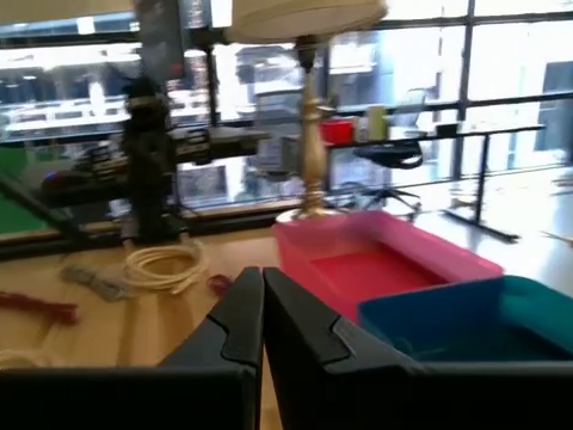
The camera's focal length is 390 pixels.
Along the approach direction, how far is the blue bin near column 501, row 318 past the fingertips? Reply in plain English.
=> 23.1 cm or so.
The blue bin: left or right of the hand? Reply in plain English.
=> It's right for the blue bin.
